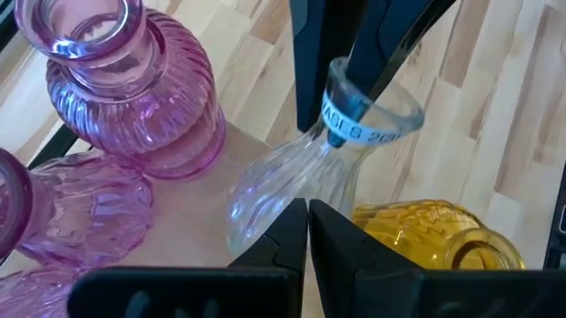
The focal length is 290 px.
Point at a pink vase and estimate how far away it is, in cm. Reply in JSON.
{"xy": [130, 79], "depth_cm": 8.9}
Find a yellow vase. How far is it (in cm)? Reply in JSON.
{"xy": [427, 229], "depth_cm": 12.5}
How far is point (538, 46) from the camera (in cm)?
44.9
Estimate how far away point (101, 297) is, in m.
0.04
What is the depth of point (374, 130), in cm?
9.5
